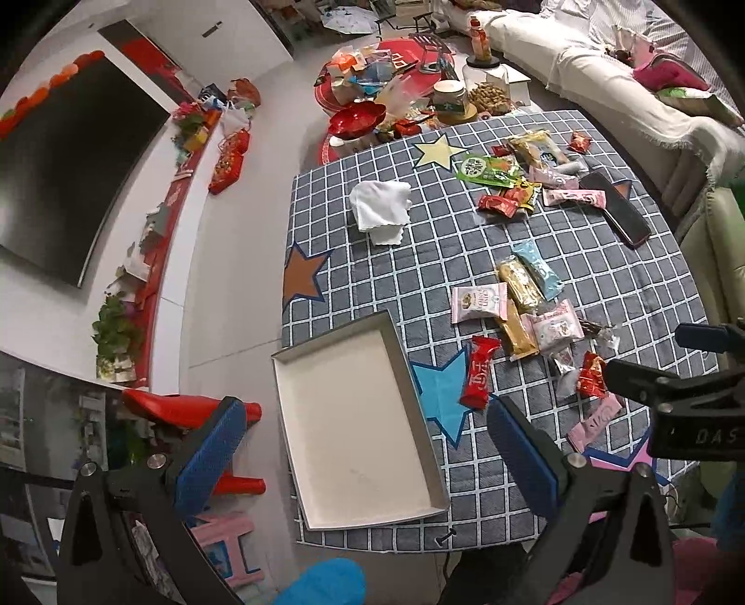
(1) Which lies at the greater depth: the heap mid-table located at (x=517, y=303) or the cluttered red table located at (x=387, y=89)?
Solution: The cluttered red table.
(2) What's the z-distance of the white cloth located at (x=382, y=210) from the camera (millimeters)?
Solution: ~442 millimeters.
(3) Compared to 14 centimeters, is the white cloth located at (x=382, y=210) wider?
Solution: No.
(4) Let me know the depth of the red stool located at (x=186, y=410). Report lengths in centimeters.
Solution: ~79.5 centimeters.
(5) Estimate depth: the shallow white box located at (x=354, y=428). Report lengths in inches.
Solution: ~15.0 inches.
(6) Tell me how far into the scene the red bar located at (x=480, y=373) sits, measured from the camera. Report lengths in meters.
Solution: ~0.333 meters.
